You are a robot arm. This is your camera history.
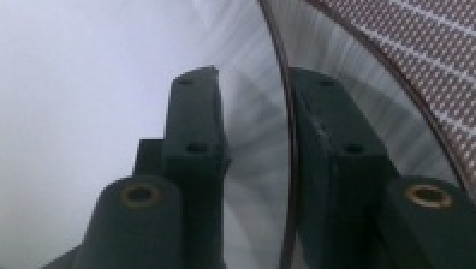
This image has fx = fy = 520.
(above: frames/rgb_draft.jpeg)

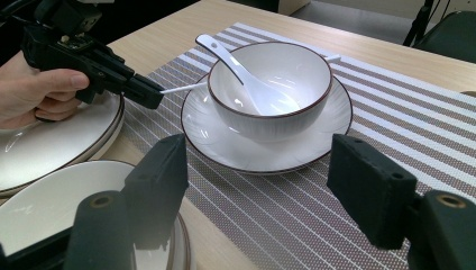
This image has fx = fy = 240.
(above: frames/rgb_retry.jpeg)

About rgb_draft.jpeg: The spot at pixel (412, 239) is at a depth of 64 mm.
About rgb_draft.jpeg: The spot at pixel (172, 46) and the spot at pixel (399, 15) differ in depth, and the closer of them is the spot at pixel (172, 46).
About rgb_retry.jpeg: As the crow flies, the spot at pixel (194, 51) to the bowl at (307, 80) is 240 mm.
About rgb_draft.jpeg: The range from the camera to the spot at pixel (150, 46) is 134 mm.
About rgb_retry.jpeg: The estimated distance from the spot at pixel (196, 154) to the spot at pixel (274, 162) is 87 mm.
